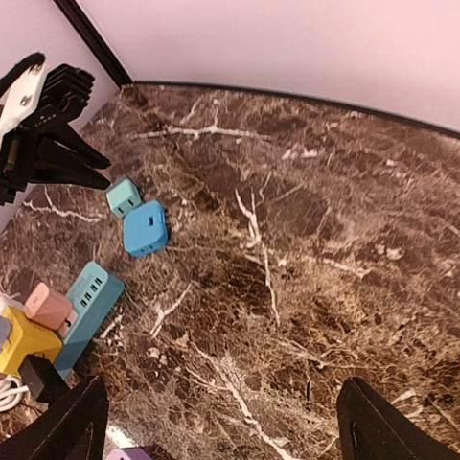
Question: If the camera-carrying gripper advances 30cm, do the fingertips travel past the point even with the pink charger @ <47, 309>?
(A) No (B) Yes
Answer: B

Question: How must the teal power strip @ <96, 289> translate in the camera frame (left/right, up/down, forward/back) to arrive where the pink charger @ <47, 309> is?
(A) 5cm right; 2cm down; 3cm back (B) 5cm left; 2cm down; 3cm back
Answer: B

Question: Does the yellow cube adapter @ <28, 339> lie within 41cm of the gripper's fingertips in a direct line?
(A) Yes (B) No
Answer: A

